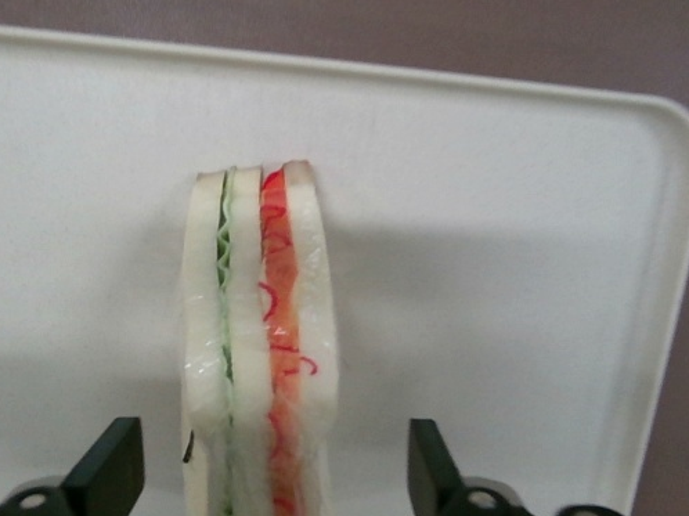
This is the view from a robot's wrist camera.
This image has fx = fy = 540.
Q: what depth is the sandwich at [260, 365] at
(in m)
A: Seen from the camera, the sandwich at [260, 365] lies at a depth of 0.157 m.
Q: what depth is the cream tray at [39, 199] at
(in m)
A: Seen from the camera, the cream tray at [39, 199] lies at a depth of 0.211 m.
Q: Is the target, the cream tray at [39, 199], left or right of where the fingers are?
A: To reach the cream tray at [39, 199], the hand has to go left.
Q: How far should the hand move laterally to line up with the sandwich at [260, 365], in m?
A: Centering the tool tip on the sandwich at [260, 365] calls for a sideways translation of 0.005 m left.
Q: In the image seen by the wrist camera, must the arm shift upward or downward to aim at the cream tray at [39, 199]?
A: To point right at the cream tray at [39, 199], the image-frame shift for the gripper is up.
